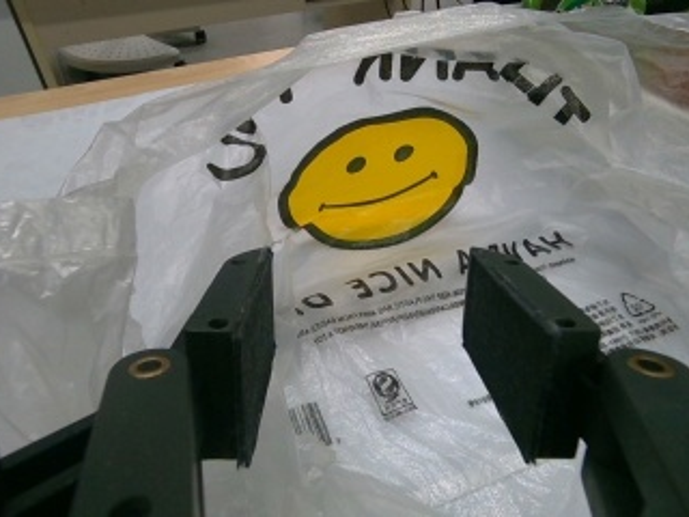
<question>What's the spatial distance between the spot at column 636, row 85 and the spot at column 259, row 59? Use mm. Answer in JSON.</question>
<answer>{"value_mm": 400}</answer>
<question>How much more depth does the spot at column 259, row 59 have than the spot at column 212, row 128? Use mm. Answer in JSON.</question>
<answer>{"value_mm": 316}</answer>
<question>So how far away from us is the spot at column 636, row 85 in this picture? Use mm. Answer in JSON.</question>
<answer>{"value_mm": 217}</answer>
